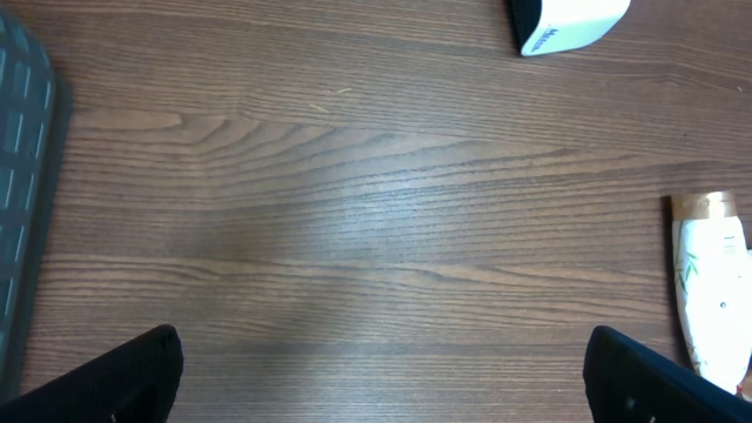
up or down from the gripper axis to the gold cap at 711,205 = down
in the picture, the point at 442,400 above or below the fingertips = below
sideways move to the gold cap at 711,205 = 31 centimeters to the right
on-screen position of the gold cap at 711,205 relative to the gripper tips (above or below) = above
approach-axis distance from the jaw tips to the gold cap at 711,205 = 25 centimeters
